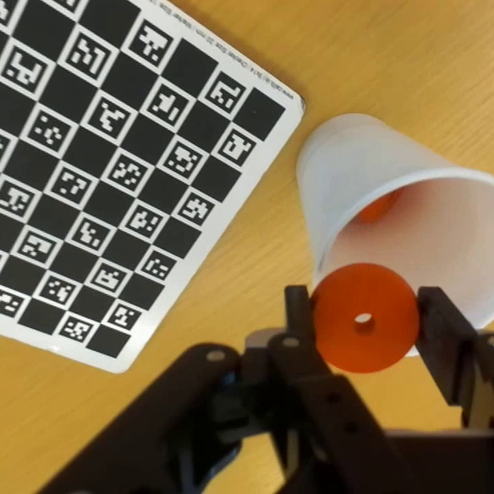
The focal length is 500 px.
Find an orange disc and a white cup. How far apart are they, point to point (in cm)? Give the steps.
Orange disc: pixel (364, 304), depth ≈ 15.9 cm
White cup: pixel (453, 235), depth ≈ 23.3 cm
Offset in the image plane ≈ 5.9 cm
Depth offset = 23.3 - 15.9 = 7.4 cm
Straight-line distance = √(offset in the image plane² + depth offset²) = √(5.9² + 7.4²) = 9.5 cm
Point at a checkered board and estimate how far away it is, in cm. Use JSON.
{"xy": [62, 131], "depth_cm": 23.6}
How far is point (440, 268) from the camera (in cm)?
23.4
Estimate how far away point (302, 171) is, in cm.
25.8
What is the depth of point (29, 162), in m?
0.24
